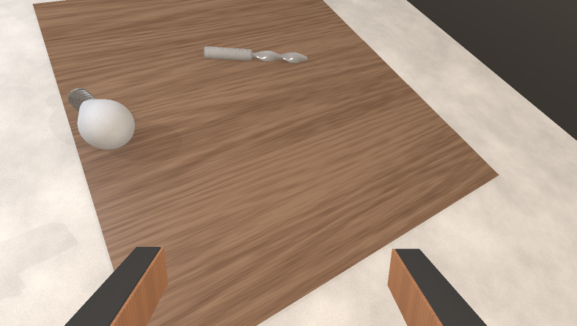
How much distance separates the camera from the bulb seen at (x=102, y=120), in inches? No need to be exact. Looks like 9 in.
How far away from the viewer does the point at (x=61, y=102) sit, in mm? Close to 266 mm.
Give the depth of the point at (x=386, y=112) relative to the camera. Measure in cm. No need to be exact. Roughly 33 cm from the viewpoint.
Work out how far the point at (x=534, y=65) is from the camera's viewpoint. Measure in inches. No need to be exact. It's roughly 87 in from the lens.
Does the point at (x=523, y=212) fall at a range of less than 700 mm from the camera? yes
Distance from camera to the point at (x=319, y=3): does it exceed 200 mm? yes
